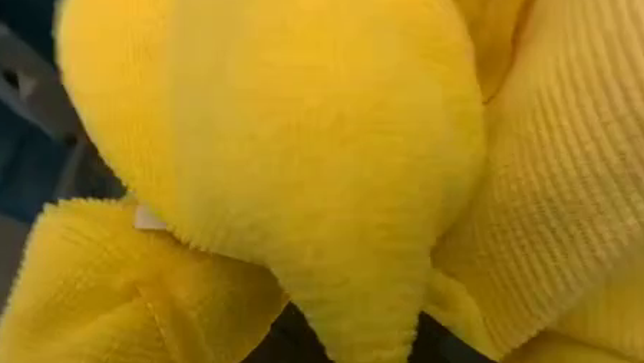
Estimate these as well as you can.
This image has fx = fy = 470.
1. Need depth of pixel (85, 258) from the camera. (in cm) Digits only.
10.9
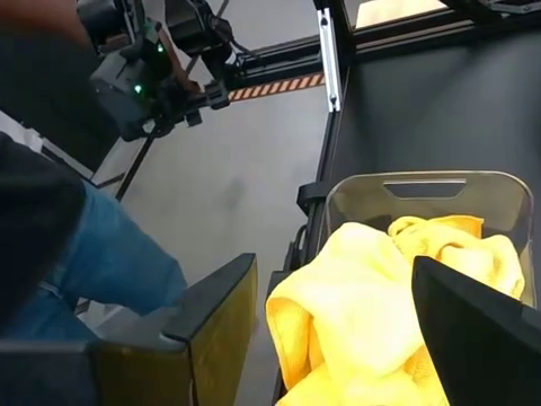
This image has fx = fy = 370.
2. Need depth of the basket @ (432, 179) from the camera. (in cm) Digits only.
31.9
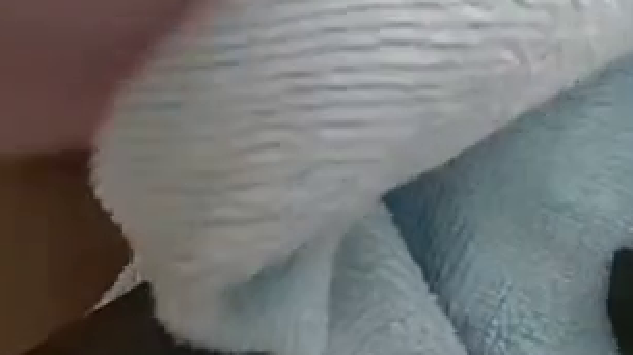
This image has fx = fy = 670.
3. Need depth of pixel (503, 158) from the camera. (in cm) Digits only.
10.4
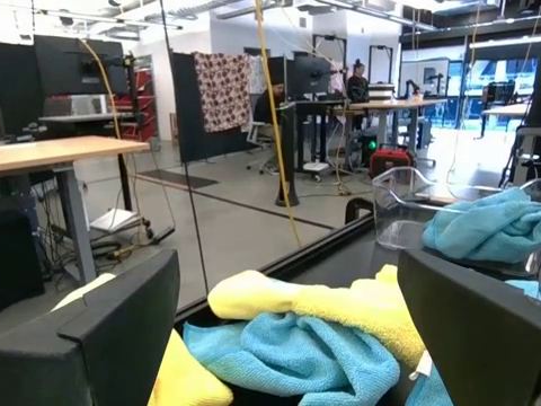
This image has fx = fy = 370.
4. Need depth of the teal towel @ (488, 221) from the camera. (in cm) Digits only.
54.4
